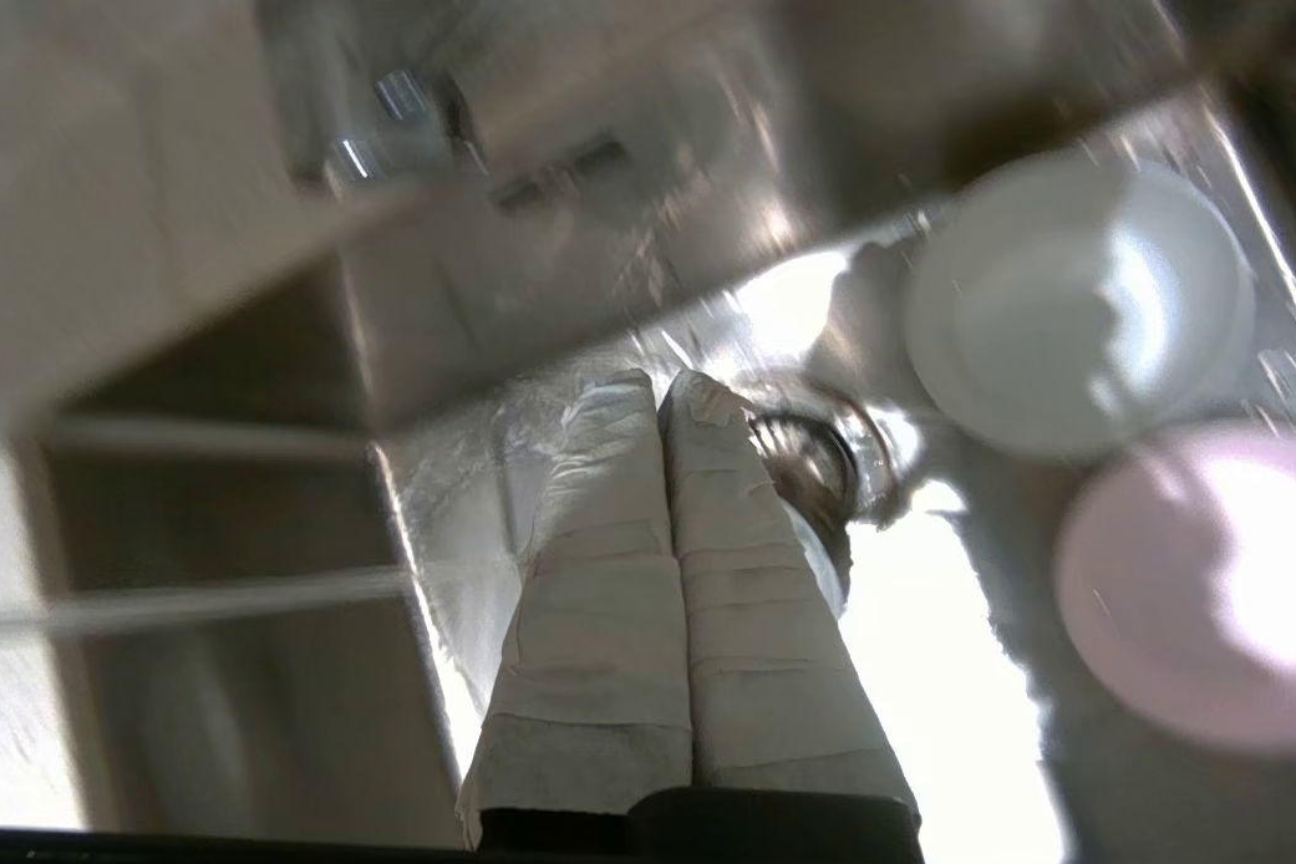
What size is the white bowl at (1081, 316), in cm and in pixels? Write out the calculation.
Actual size: about 13.4 cm
Endpoints: (1010, 166), (1137, 434)
Apparent size = sqrt((1137 - 1010)^2 + (434 - 166)^2) = 297 px
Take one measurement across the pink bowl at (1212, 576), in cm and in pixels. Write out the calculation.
Actual size: about 13.4 cm
Endpoints: (1212, 426), (1212, 743)
Apparent size = 743 - 426 = 317 px
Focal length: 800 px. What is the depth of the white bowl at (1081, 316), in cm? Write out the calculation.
Depth = focal length * actual size / apparent size = 800 * 13.4 / 297 = 36.1 cm
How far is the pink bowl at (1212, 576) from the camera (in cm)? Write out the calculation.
Depth = focal length * actual size / apparent size = 800 * 13.4 / 317 = 33.8 cm
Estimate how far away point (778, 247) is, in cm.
40.2
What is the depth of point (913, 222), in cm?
39.4
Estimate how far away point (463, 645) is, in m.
0.487
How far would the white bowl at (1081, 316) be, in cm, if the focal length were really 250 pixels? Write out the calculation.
Depth = focal length * actual size / apparent size = 250 * 13.4 / 297 = 11.3 cm
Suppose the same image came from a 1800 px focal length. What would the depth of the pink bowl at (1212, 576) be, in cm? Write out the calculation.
Depth = focal length * actual size / apparent size = 1800 * 13.4 / 317 = 76.1 cm
